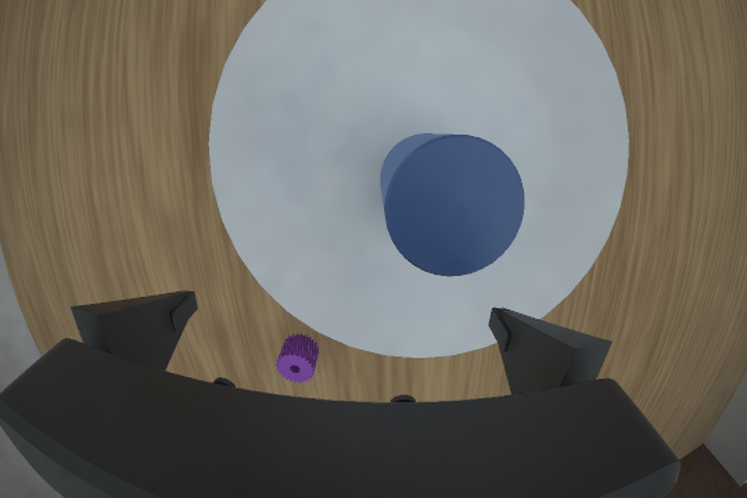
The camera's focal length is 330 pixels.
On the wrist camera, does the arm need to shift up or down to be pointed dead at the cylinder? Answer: up
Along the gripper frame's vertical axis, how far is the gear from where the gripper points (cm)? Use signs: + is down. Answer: 6.5
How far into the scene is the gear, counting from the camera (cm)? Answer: 17.3
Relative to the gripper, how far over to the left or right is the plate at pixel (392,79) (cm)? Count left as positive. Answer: -2.2
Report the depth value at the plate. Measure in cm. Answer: 16.0
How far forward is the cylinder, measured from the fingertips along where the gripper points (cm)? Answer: 0.7
